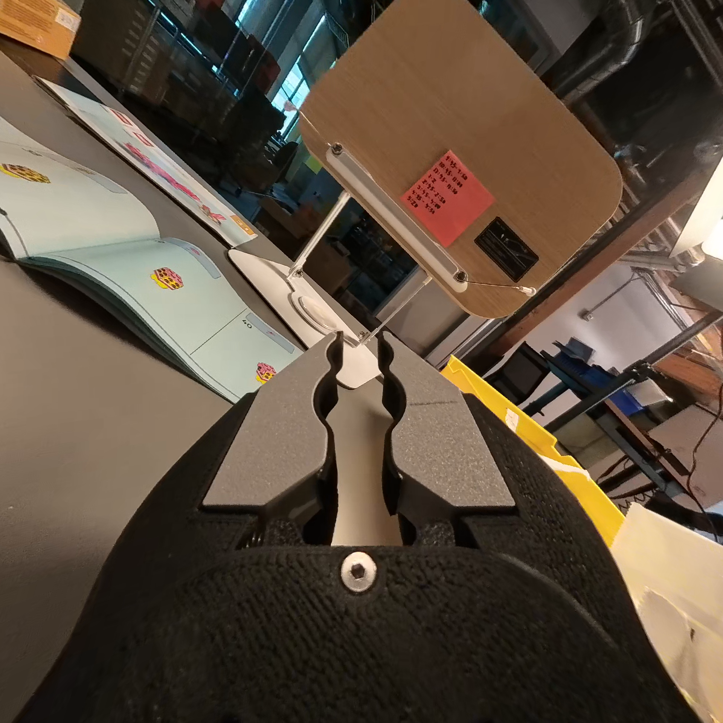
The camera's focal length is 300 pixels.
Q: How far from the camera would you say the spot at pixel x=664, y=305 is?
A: 170.1 inches, roughly.
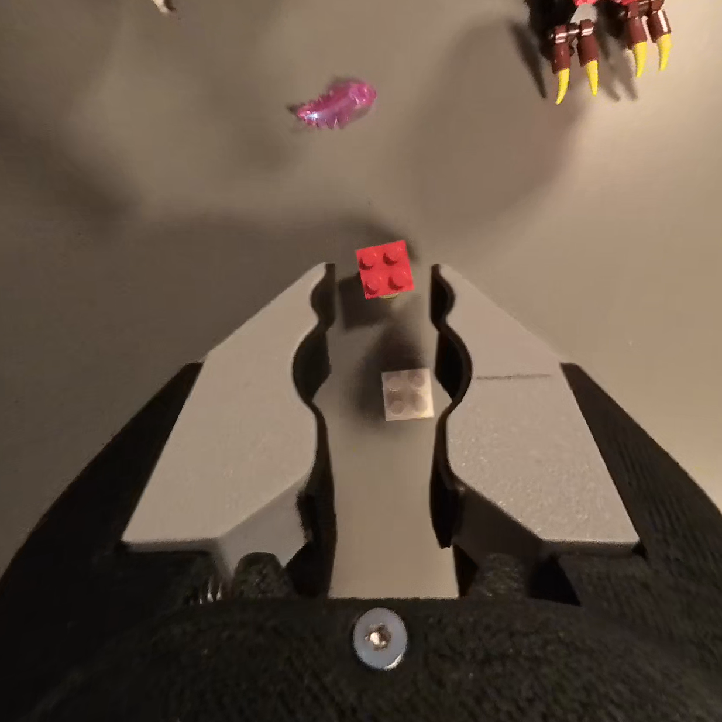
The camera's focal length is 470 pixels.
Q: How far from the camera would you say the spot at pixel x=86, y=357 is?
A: 6.6 inches, roughly.
